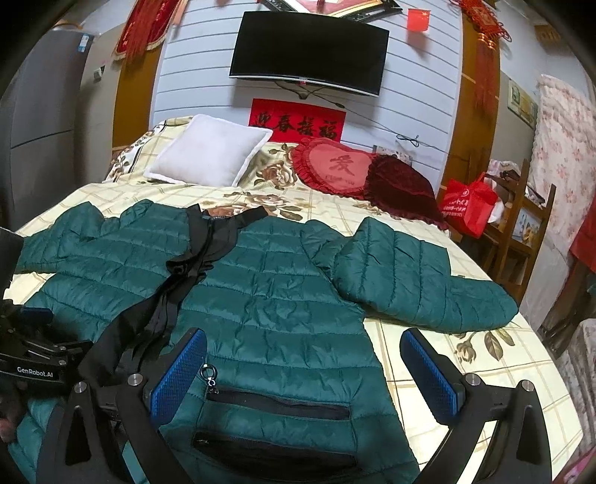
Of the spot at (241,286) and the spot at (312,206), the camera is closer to the spot at (241,286).
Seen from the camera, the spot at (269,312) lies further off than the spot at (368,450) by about 12.2 centimeters.
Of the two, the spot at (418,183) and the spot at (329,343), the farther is the spot at (418,183).
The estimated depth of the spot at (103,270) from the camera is 22.7 centimeters.
